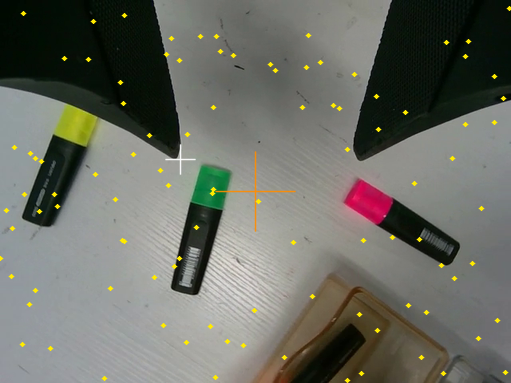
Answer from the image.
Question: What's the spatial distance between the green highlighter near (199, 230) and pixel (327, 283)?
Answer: As the crow flies, the green highlighter near (199, 230) to pixel (327, 283) is 11.8 cm.

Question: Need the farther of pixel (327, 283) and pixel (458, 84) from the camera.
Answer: Ranking pixel (327, 283) and pixel (458, 84) by depth, the farther comes out as pixel (327, 283).

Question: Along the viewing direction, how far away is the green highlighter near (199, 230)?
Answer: The image puts the green highlighter near (199, 230) at a depth of 25.1 cm.

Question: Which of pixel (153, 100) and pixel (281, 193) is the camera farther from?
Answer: For pixel (153, 100) versus pixel (281, 193), the deeper object is pixel (281, 193).

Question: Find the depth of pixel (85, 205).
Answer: The z-distance from the camera to pixel (85, 205) is 26.2 cm.

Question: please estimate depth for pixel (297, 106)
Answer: Looking through the camera, pixel (297, 106) is about 27.7 cm away.

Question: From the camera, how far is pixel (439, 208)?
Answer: The z-distance from the camera to pixel (439, 208) is 27.7 cm.

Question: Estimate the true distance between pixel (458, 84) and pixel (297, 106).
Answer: In the real scene, pixel (458, 84) and pixel (297, 106) are separated by 20.9 cm, point to point.

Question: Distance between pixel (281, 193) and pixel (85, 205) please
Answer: The actual distance between pixel (281, 193) and pixel (85, 205) is close to 16.6 cm.

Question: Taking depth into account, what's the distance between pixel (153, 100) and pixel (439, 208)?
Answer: The real-world distance between pixel (153, 100) and pixel (439, 208) is approximately 26.5 cm.

